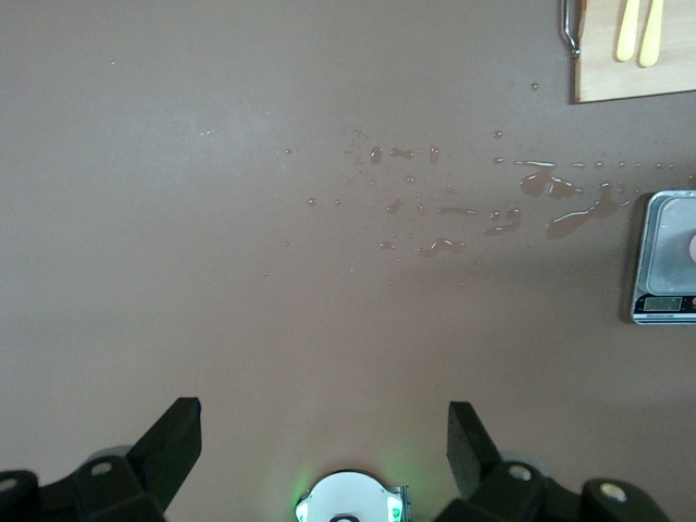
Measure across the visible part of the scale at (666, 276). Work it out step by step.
True size ~ 20.2 cm
Opposite edges: (663, 191), (663, 323)
Size in the image = 323 - 191 = 132 px
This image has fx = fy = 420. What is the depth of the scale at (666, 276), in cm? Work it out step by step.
Depth = focal length * true size / size in the image = 420 * 20.2 / 132 = 64.3 cm
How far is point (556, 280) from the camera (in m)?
0.649
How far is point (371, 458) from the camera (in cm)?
73.3
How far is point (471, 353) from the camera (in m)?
0.681
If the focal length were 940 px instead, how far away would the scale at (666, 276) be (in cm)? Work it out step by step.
Depth = focal length * true size / size in the image = 940 * 20.2 / 132 = 143.8 cm
